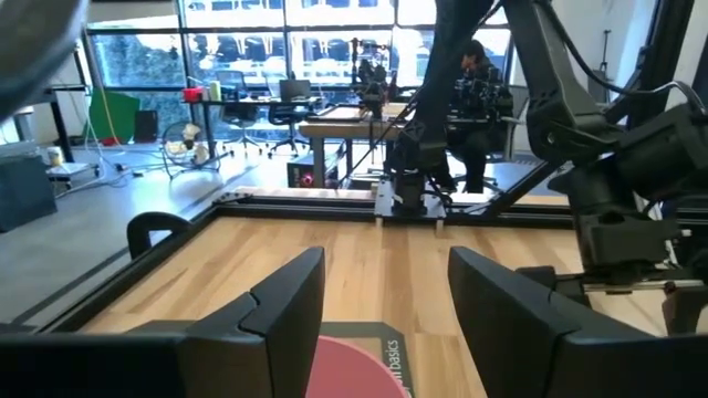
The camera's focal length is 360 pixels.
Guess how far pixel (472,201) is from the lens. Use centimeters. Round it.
71 cm.

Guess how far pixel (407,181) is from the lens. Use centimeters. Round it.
64 cm.

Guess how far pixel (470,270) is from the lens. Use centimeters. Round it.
9 cm.

